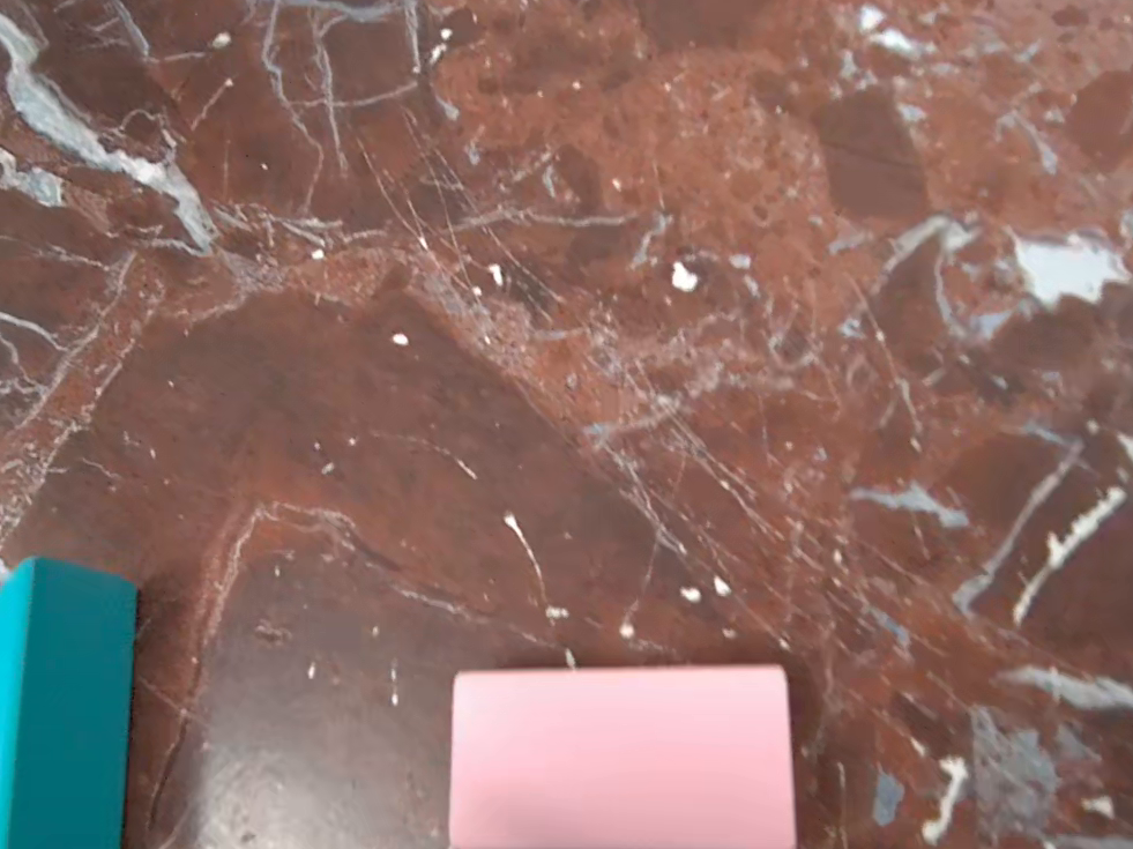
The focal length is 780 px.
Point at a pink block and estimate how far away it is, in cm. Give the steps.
Position in the image: (620, 762)
Opposite edges: (451, 761), (792, 761)
Span in the image = 792 − 451 = 341 px
Physical span ≈ 6.0 cm
Depth = focal length × physical span ÷ span in the image = 780 × 6.0 ÷ 341 = 13.7 cm
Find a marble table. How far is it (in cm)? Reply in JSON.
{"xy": [709, 196], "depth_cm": 17.6}
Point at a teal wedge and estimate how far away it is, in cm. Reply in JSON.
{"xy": [14, 736], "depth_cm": 13.9}
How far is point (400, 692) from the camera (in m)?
0.16
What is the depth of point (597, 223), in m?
0.18
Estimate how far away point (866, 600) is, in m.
0.15
